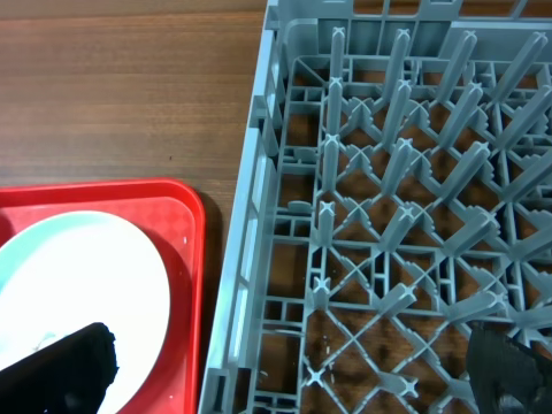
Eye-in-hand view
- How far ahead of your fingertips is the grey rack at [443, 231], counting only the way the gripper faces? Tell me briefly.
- The grey rack at [443, 231]: 21.4 cm.
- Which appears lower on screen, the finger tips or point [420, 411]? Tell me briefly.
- In the picture, point [420, 411] appears lower than the finger tips.
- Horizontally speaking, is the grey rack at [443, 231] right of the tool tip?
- Yes.
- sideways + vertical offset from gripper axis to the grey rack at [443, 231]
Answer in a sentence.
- Shift 13.2 cm right and 8.4 cm down.
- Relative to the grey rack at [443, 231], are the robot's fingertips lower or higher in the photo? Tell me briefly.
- In the photo, the robot's fingertips appear lower than the grey rack at [443, 231].
